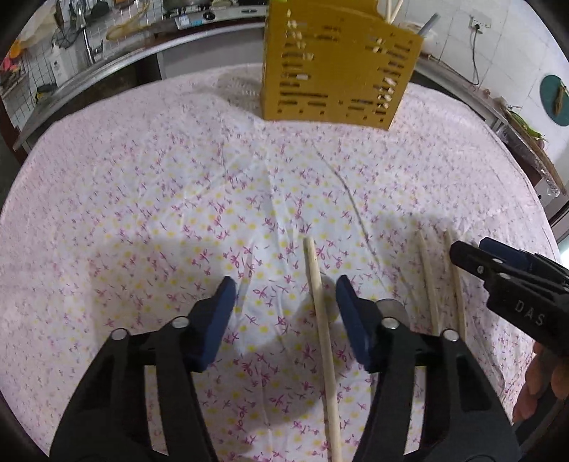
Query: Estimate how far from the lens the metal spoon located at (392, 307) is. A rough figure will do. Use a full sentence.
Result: The distance between the lens and the metal spoon located at (392, 307) is 12 cm.
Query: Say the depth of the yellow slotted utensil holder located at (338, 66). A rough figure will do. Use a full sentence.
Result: From the viewpoint of this photo, the yellow slotted utensil holder located at (338, 66) is 16 cm away.
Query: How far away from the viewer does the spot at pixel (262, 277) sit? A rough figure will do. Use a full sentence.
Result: In camera coordinates, the spot at pixel (262, 277) has a depth of 13 cm.
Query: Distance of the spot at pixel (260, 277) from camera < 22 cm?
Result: Yes.
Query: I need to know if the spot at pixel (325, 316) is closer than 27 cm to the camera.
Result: Yes.
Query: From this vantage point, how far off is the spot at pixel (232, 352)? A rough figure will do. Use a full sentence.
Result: From the lens, the spot at pixel (232, 352) is about 10 cm away.
